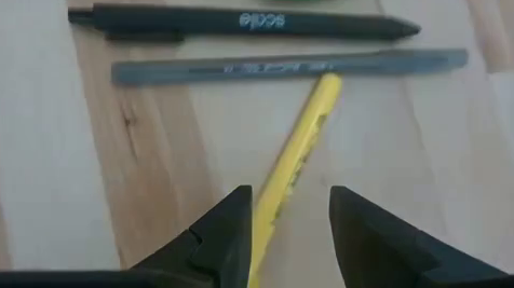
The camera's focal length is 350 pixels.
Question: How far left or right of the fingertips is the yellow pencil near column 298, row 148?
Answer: 0.5 cm to the right

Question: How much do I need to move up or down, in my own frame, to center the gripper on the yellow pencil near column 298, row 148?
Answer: 0.3 cm up

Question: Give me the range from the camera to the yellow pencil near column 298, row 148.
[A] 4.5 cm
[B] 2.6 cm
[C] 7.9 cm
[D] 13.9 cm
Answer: [D] 13.9 cm

